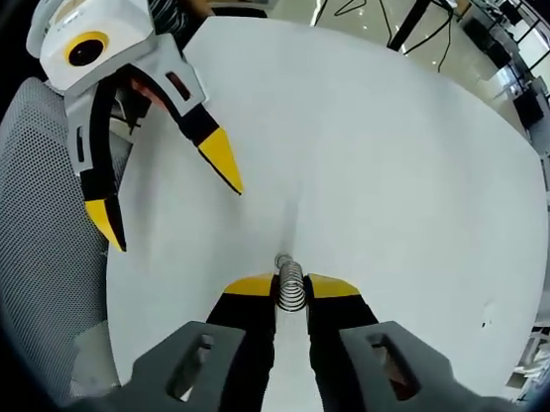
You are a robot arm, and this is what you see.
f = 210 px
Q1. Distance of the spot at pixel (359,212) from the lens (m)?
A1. 0.212

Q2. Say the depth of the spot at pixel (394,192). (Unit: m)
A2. 0.220

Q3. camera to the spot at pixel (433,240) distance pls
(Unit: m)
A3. 0.213

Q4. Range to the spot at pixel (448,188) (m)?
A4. 0.227

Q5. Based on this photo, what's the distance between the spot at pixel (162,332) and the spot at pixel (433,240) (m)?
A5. 0.338

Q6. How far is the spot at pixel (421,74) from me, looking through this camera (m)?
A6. 0.261

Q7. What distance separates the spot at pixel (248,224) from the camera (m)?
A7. 0.201

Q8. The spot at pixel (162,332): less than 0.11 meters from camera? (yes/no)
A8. no

